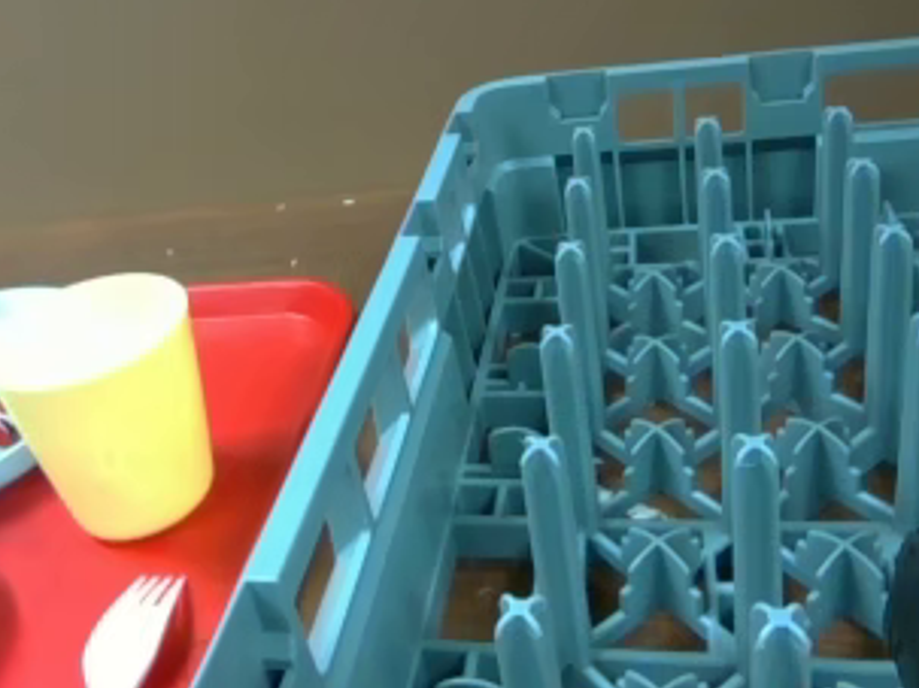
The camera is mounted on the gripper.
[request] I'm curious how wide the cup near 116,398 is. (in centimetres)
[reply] It's about 6.8 centimetres across.
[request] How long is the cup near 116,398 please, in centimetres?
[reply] Around 10.1 centimetres long.
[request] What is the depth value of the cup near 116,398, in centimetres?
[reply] Close to 34.3 centimetres.
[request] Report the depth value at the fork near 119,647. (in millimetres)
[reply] About 321 millimetres from the camera.
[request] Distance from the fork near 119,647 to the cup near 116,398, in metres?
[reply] I'd say 0.081 metres.
